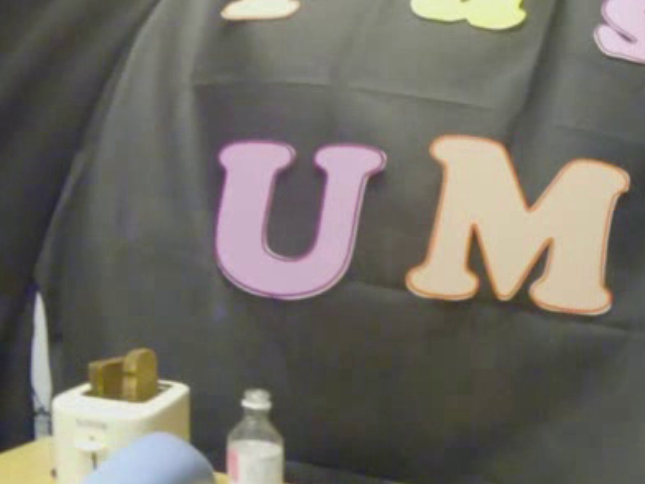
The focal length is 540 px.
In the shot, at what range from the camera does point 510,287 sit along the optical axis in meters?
0.863

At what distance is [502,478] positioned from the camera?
0.824 meters

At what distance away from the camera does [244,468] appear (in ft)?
1.696

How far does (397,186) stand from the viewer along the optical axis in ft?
3.033

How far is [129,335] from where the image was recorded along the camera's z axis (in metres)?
0.985

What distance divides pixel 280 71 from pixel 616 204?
2.282 feet

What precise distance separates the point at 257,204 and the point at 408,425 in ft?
1.688

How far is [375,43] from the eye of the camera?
3.214 ft

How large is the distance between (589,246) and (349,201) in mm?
426

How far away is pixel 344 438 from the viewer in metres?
0.887

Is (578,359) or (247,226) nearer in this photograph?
(578,359)

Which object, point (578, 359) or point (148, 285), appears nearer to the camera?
point (578, 359)

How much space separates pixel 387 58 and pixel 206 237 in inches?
18.73

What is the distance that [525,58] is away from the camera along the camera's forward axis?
91.7cm

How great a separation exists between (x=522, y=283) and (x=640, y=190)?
0.991 ft

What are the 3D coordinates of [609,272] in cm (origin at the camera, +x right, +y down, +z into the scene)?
(49.5, 5.0, 84.3)

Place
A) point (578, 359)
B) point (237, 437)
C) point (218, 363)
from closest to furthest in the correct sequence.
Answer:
point (237, 437) → point (578, 359) → point (218, 363)

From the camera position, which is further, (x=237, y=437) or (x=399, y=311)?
(x=399, y=311)

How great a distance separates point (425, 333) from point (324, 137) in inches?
17.09

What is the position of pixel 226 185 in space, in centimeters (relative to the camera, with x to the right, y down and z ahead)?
(-18.4, -12.3, 98.5)

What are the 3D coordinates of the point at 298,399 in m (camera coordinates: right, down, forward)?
(-0.051, 0.300, 0.910)

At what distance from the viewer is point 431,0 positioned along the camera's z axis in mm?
982

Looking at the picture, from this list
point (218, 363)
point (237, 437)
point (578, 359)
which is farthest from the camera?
point (218, 363)
